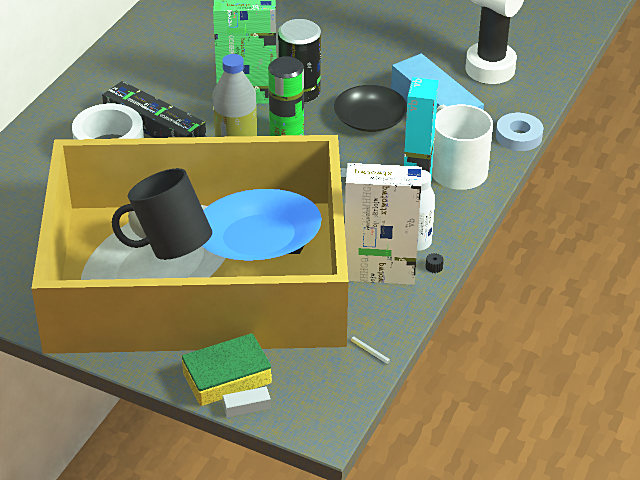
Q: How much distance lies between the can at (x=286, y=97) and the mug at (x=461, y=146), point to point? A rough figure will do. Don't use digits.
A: twenty-seven centimetres
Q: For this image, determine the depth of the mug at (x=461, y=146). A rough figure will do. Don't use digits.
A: two hundred sixteen centimetres
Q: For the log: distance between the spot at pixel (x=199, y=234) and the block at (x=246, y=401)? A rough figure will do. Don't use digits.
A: twenty-three centimetres
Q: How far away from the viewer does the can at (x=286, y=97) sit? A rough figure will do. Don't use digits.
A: two hundred twenty-two centimetres
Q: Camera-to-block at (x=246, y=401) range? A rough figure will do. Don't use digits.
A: one hundred eighty-eight centimetres
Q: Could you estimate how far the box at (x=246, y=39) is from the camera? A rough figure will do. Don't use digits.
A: two hundred twenty-eight centimetres
